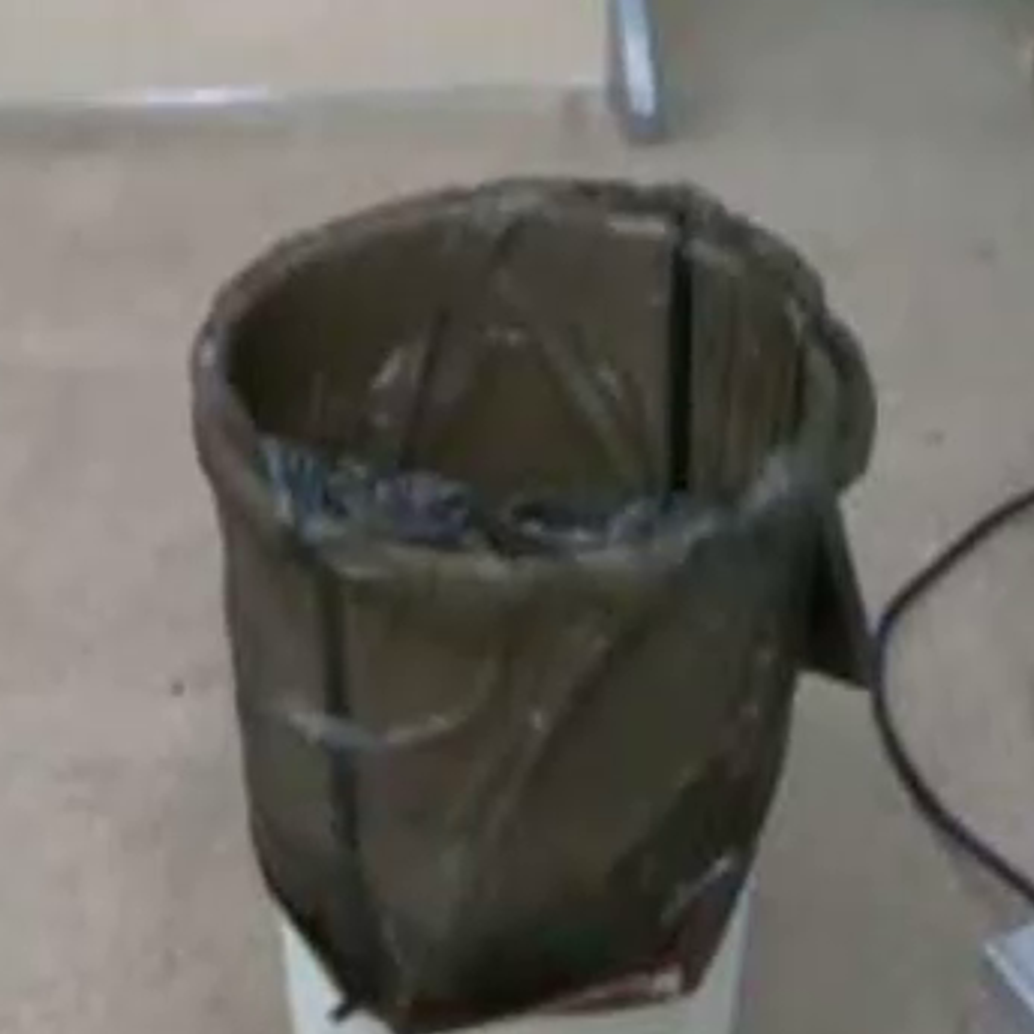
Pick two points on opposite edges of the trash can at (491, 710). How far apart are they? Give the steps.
True span ≈ 24.7 cm
Edges: (240, 747), (865, 657)
Apparent span = √((865 − 240)² + (747 − 657)²) = 631 px
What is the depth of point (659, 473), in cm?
66.4
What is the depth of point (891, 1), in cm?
174.5
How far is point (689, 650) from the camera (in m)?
0.476
